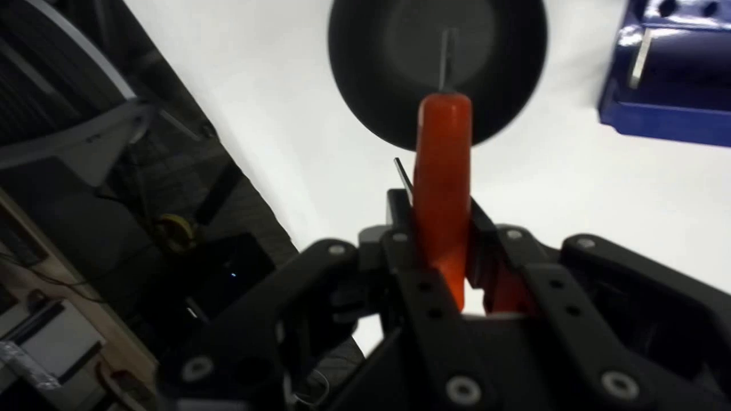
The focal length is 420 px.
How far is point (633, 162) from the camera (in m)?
0.389
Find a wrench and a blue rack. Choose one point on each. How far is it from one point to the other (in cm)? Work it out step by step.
Wrench: pixel (445, 150), depth: about 14.5 cm
Blue rack: pixel (685, 75), depth: about 33.9 cm
Gap in the image plane: about 24.6 cm
Depth gap = 33.9 - 14.5 = 19.4 cm
Straight-line distance = sqrt(gap in the image plane^2 + depth gap^2) = sqrt(24.6^2 + 19.4^2) = 31.3 cm
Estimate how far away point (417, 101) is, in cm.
43.3
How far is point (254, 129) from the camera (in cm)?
54.4
